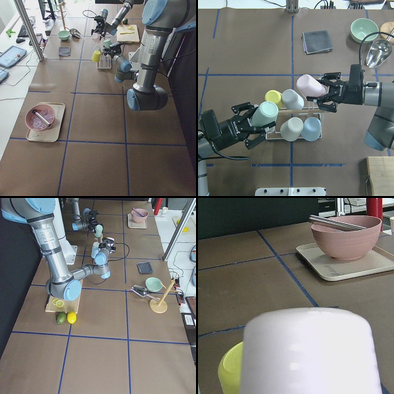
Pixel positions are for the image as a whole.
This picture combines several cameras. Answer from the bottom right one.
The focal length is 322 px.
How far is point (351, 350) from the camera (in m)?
0.12
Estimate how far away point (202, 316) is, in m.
0.69
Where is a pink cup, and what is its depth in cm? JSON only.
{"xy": [311, 368], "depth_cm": 11.0}
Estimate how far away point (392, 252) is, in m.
0.94
